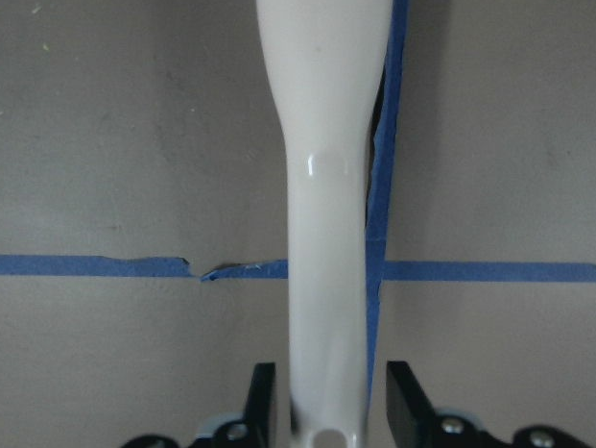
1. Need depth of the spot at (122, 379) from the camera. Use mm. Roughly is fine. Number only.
221
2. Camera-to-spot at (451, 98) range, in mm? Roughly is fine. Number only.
179
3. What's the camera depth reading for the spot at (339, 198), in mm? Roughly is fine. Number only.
130
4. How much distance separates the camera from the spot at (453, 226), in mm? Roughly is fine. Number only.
197
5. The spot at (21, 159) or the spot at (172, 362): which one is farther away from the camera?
spot at (172, 362)
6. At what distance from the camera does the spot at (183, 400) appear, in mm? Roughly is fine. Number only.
226
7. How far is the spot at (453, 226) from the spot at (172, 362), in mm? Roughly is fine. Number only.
148
